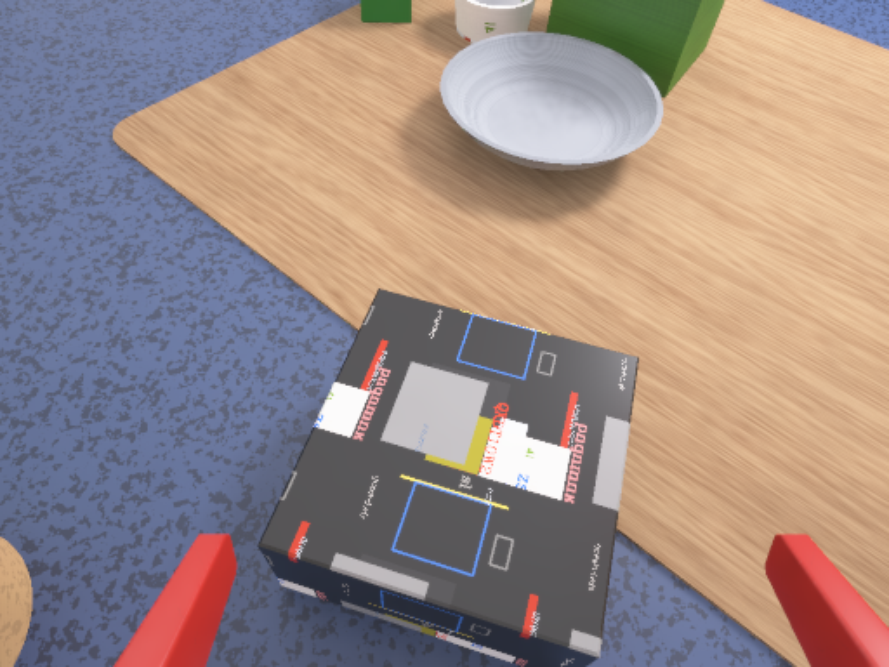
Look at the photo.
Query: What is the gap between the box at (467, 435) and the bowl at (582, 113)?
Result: about 10.8 centimetres
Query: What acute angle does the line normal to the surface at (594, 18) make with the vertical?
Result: about 90°
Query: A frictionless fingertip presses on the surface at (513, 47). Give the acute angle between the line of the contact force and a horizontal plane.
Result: about 37°
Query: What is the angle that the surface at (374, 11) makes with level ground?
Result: about 90°
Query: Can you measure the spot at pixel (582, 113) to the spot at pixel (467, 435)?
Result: about 22.9 centimetres
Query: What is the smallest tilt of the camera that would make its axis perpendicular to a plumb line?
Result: about 54°
